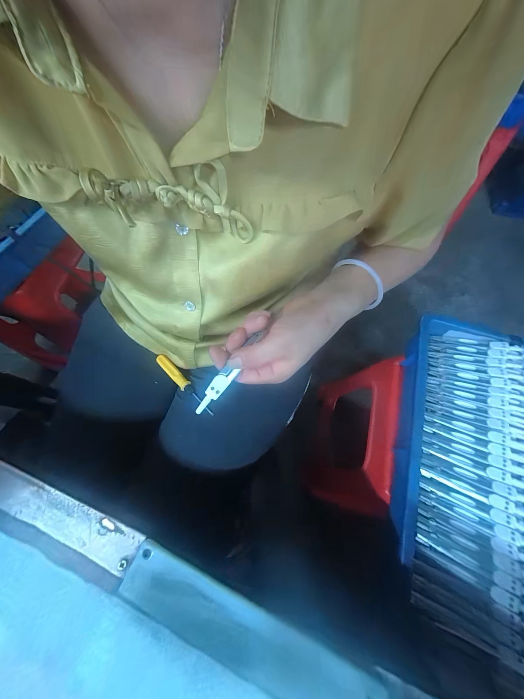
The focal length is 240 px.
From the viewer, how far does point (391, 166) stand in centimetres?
18.4

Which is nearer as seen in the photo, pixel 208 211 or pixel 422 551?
pixel 208 211

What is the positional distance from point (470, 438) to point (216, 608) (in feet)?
1.21

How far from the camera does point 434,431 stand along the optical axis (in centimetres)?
35.4

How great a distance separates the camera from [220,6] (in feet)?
0.40

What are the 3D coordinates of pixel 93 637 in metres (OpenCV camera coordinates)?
(-0.118, 0.202, 0.170)

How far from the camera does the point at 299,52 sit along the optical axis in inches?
4.60

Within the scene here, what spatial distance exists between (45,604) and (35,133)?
33.4 centimetres

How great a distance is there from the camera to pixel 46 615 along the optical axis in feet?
0.58

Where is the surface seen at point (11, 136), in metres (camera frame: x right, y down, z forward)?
(-0.164, -0.139, 0.159)

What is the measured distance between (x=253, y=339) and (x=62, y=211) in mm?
193

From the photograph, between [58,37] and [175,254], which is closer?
[58,37]

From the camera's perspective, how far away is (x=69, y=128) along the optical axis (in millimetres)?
170

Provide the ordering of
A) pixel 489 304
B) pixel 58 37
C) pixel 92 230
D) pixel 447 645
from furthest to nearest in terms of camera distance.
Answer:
pixel 489 304
pixel 447 645
pixel 92 230
pixel 58 37

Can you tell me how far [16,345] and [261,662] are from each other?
0.92 metres

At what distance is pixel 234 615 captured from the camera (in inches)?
7.12

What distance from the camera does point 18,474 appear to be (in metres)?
0.21

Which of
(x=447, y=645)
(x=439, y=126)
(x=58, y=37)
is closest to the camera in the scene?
(x=58, y=37)

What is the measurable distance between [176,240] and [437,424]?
421 millimetres

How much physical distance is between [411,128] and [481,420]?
37.0 cm

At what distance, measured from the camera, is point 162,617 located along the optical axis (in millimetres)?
173

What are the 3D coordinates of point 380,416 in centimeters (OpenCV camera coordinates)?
(21.6, 12.2, 44.4)

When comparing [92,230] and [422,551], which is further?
[422,551]
